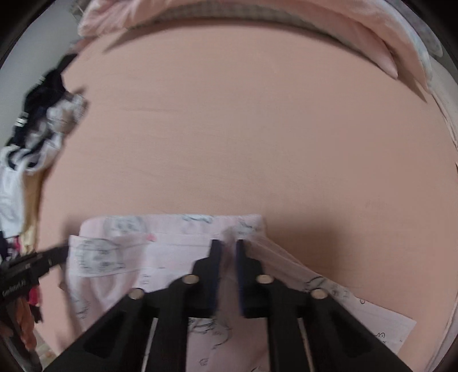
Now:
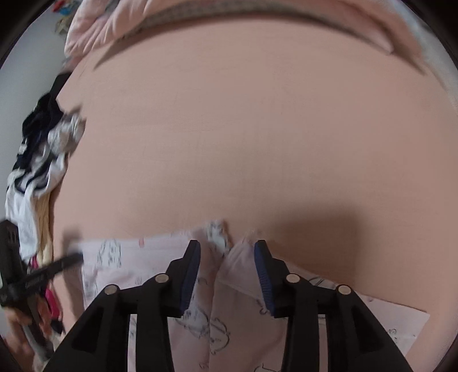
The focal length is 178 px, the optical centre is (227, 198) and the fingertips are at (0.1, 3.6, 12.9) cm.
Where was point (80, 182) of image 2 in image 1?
[76, 165]
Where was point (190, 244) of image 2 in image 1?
[213, 244]
